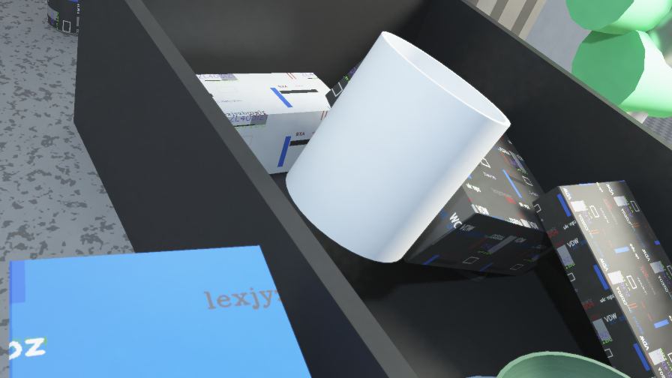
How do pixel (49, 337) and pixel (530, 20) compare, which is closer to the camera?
pixel (49, 337)
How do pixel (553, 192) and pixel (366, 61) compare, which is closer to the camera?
pixel (366, 61)
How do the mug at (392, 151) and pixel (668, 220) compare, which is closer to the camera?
mug at (392, 151)
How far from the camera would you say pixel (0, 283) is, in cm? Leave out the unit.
39.5
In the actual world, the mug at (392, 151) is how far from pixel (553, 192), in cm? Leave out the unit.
21.4
